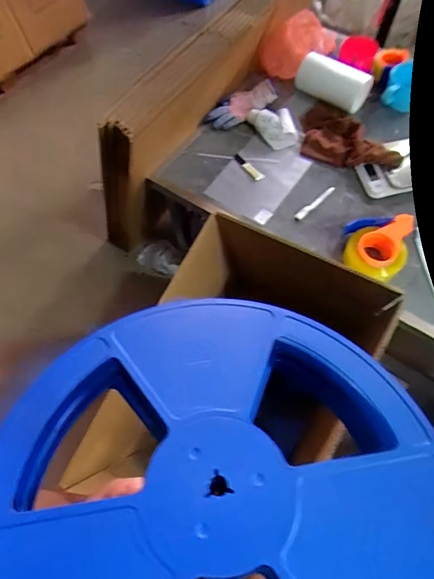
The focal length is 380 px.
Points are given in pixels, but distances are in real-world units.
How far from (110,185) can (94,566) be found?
3.075ft

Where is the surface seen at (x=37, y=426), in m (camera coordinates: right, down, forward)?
(-0.137, 0.104, 0.288)

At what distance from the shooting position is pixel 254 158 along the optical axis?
3.169ft

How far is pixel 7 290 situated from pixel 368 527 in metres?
1.92

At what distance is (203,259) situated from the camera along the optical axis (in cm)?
68.9

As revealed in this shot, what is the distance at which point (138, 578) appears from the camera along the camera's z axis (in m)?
0.22

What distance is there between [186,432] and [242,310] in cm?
12.5

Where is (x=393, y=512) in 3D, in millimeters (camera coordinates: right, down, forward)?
(114, 145, 245)

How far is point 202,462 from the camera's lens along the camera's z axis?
270 millimetres

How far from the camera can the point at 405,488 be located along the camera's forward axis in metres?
0.25

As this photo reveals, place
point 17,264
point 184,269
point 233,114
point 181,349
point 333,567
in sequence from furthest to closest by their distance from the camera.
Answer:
point 17,264 → point 233,114 → point 184,269 → point 181,349 → point 333,567

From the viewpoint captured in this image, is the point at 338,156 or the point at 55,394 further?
the point at 338,156

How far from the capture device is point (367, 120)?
1057 millimetres

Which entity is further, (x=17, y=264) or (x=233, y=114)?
(x=17, y=264)

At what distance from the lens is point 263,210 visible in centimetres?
93.0

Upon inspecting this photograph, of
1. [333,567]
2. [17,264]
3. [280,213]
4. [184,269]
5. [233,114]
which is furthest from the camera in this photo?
[17,264]

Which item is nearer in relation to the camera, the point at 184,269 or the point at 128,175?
the point at 184,269

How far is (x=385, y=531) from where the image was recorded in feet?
0.79

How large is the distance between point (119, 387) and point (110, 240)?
1.08m

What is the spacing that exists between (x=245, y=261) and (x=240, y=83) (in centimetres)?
65.4

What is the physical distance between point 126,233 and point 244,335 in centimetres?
93.7

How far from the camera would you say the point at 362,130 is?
0.95 meters

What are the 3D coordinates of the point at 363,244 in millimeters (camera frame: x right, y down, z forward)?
(312, -97, 809)
